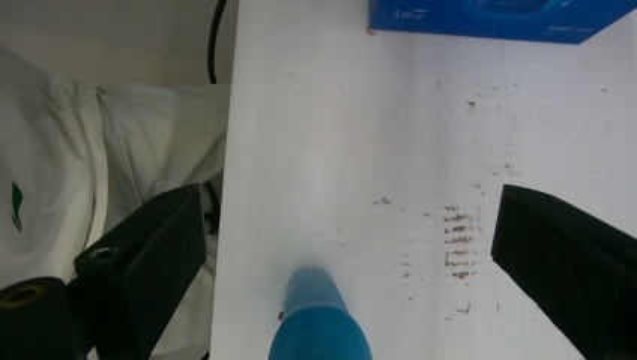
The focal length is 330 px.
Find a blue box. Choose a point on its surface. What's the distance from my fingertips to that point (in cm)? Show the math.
Where the fingertips would meet: at (343, 198), depth: about 11.2 cm
Blue box: at (499, 15), depth: about 32.6 cm
Ahead = object depth - fingertip depth = 32.6 - 11.2 = 21.4 cm
Right of the fingertips: about 17.4 cm
Down from the fingertips: about -17.2 cm
Straight-line distance = sqrt(ahead^2 + right^2 + down^2) = sqrt(21.4^2 + 17.4^2 + (-17.2)^2) = 32.5 cm
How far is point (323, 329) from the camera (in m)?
0.148
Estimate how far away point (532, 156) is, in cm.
34.4
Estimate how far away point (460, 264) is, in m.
0.323
